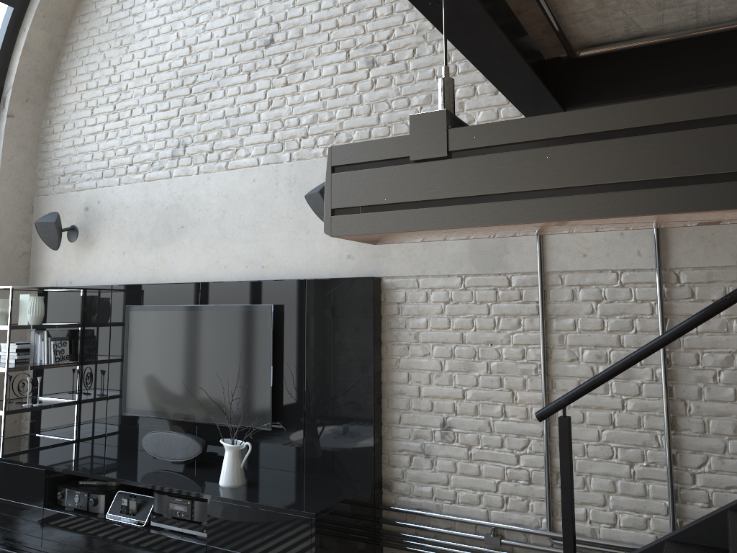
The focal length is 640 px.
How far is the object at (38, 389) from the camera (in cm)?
465.2
